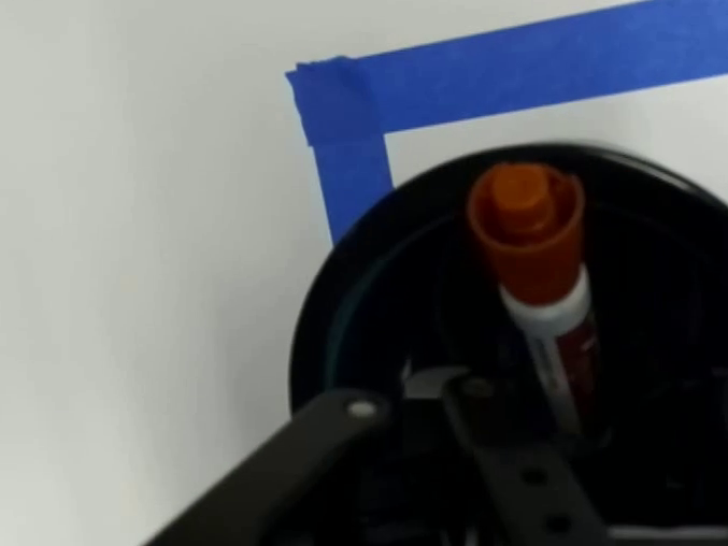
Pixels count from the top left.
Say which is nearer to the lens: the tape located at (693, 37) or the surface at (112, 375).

the tape located at (693, 37)

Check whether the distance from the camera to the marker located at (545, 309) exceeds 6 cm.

yes

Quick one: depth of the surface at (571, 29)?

approx. 21.7 cm

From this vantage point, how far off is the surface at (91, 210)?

approx. 27.9 cm

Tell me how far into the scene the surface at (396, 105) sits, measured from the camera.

approx. 23.8 cm

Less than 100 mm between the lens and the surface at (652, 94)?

no

